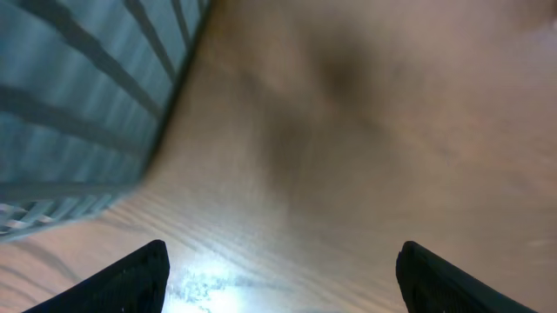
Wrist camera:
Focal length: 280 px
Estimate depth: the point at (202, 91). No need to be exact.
30 centimeters from the camera.
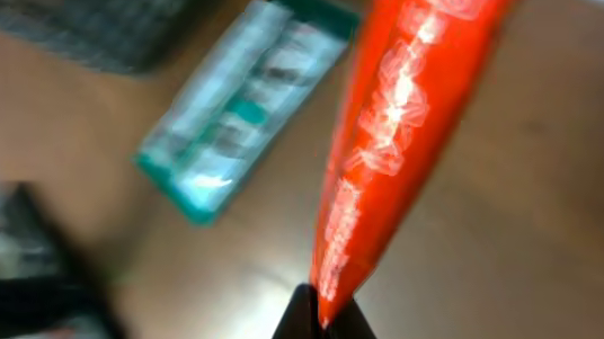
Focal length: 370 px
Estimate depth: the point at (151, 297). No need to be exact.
43 centimeters from the camera.
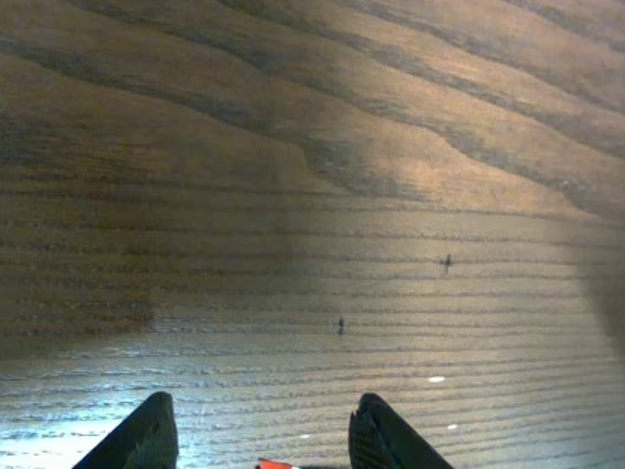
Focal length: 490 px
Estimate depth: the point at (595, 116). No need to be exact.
17 centimeters from the camera.
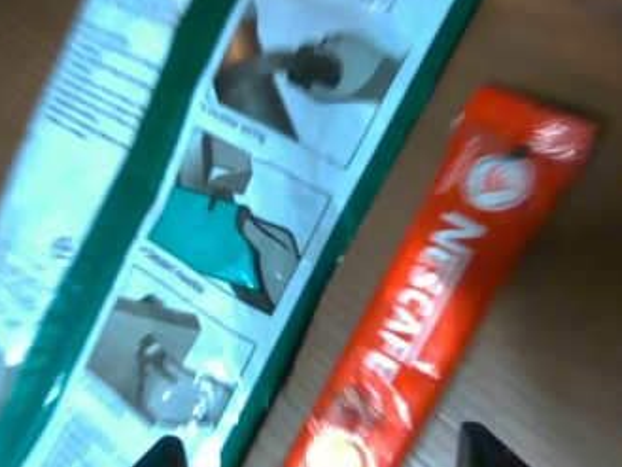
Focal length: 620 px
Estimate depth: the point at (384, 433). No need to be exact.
16 centimeters from the camera.
